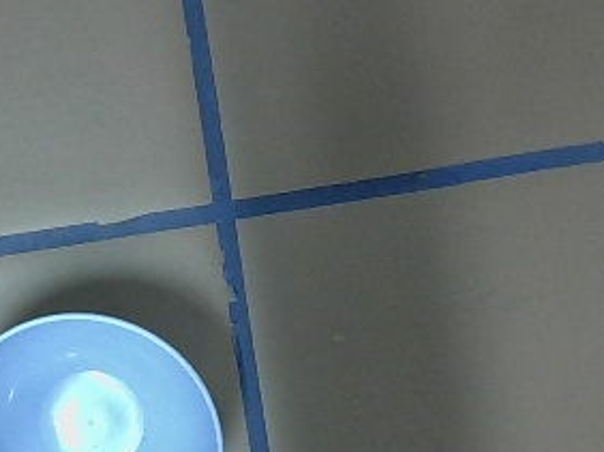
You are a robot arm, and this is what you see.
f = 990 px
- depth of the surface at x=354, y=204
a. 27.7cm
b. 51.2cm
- b
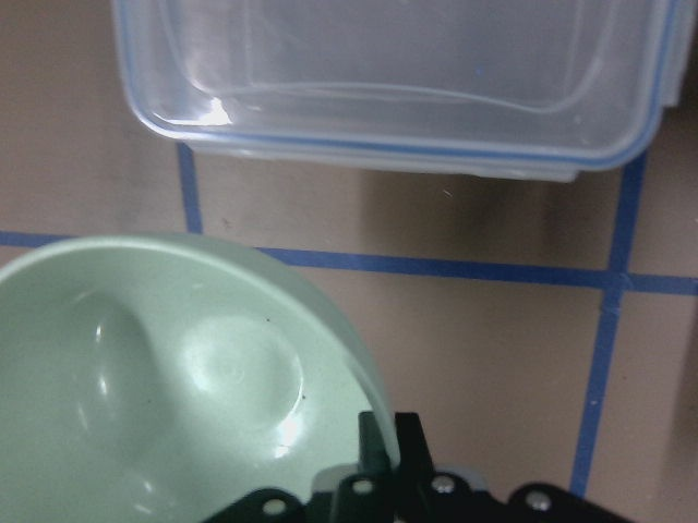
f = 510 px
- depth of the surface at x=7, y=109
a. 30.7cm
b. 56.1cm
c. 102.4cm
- a
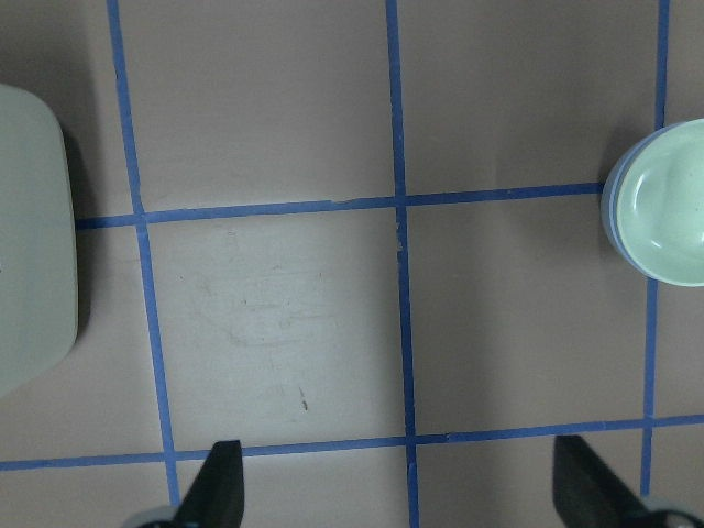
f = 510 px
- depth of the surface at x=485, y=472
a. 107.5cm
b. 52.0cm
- b
